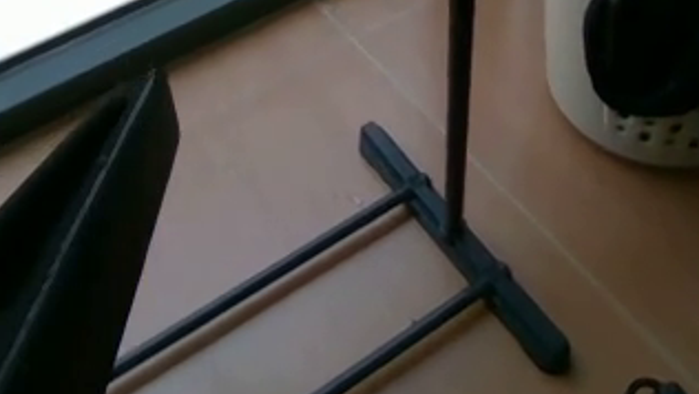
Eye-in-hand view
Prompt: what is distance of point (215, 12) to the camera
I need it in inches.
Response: Measured from the camera, point (215, 12) is 47.8 inches away.

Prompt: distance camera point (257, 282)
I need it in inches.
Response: Point (257, 282) has a depth from the camera of 37.2 inches.

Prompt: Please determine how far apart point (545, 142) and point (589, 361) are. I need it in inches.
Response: From point (545, 142) to point (589, 361) it is 13.4 inches.

